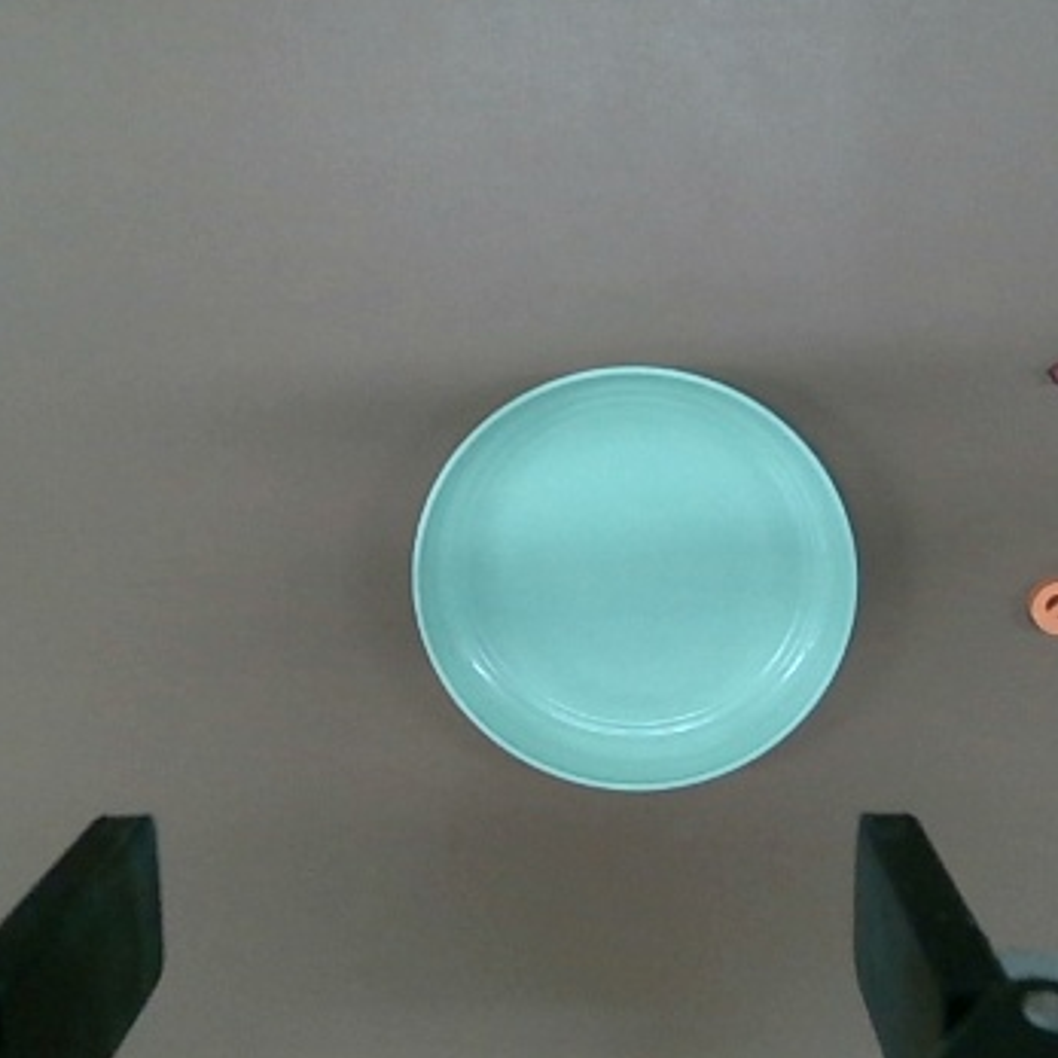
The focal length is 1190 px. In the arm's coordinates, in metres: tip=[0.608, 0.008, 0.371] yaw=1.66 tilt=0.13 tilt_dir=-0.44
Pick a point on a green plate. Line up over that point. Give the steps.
Green plate: pixel (632, 547)
Where the gripper would land: (616, 372)
Error right in the image ≈ 0.005 m
Error up in the image ≈ -0.086 m
Image right, in the arm's axes = (cos(yaw), sin(yaw)) = (cos(1.66), sin(1.66)) = (-0.089, 0.996)
Image up, in the arm's axes = (-sin(yaw), cos(yaw)) = (-0.996, -0.089)
Move = error right × image right + error up × image up = 0.005 × (-0.089, 0.996) + (-0.086) × (-0.996, -0.089) = (0.085, 0.013) m
Goal = tip + move = (0.608, 0.008) + (0.085, 0.013) = (0.693, 0.021) m
Length of the move = √(0.085² + 0.013²) = 0.086 m
Lined up before the move (within 0.02 m)? 0.086 ≥ 0.02, so no
